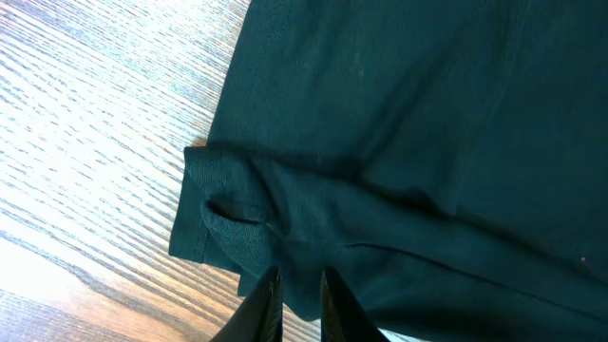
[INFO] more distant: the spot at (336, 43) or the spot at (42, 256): the spot at (42, 256)
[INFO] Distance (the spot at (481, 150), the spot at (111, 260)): 24.3 centimetres
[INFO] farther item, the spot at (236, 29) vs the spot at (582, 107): the spot at (582, 107)
